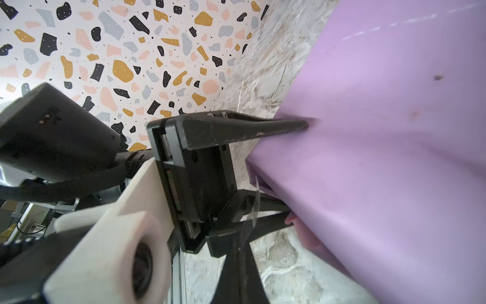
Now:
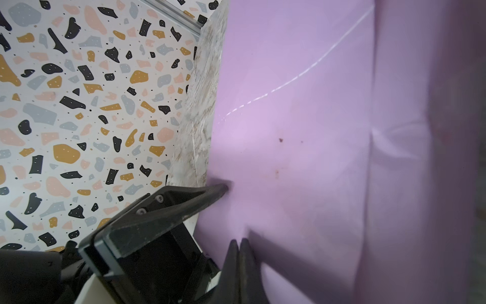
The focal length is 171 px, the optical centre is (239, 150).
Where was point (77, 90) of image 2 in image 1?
[147, 13]
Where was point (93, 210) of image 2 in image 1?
[130, 131]
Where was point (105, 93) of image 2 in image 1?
[169, 25]
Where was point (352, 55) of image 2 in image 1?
out of view
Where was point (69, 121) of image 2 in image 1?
[132, 42]
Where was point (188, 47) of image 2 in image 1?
[260, 3]
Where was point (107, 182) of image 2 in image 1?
[148, 112]
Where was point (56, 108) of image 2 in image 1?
[125, 24]
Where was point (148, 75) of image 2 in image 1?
[212, 21]
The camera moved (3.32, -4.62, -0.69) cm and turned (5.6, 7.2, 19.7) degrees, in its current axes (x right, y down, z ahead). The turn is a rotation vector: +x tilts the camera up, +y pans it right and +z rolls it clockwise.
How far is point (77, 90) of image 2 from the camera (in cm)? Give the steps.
Match in image 1: (147, 13)
Lens distortion: small, but non-square pixels can throw off triangulation
Depth: about 53.1 cm
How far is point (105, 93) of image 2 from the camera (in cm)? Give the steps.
Match in image 1: (169, 25)
Lens distortion: small, but non-square pixels can throw off triangulation
Depth: about 56.5 cm
